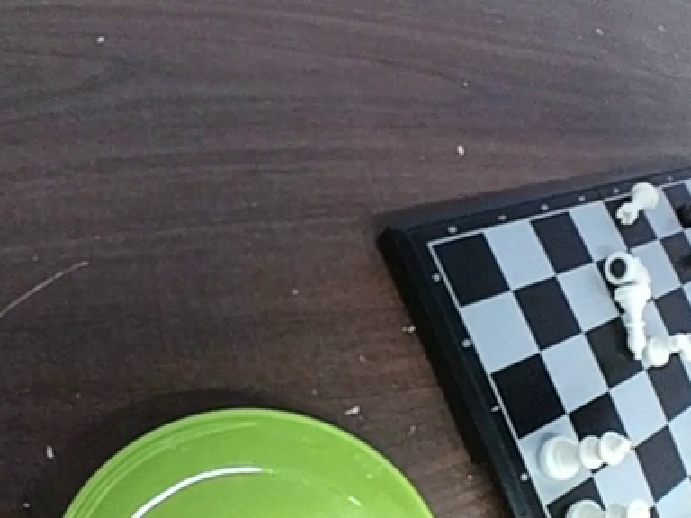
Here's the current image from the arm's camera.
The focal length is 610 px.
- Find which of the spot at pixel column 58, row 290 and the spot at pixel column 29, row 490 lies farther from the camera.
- the spot at pixel column 58, row 290
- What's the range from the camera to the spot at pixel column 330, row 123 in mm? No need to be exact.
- around 303 millimeters
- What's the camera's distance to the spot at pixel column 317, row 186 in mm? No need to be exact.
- around 284 millimeters
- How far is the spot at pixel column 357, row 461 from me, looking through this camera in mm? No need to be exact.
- around 218 millimeters
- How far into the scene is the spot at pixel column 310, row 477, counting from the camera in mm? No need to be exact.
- around 218 millimeters
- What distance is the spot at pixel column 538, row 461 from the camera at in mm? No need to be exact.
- around 242 millimeters
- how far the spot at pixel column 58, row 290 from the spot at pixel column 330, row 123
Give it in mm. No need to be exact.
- around 155 millimeters
